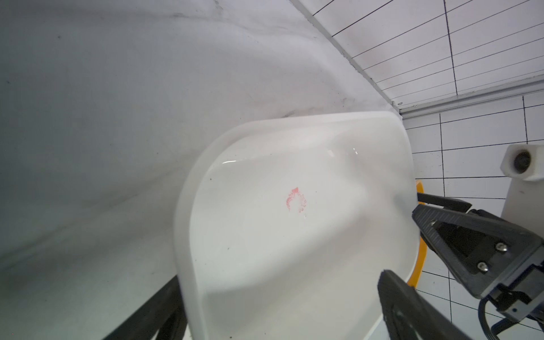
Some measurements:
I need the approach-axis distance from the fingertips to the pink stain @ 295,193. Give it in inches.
~4.1 inches
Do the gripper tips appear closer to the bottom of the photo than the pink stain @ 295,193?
Yes
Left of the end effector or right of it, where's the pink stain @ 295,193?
Right
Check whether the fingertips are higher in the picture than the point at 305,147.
No
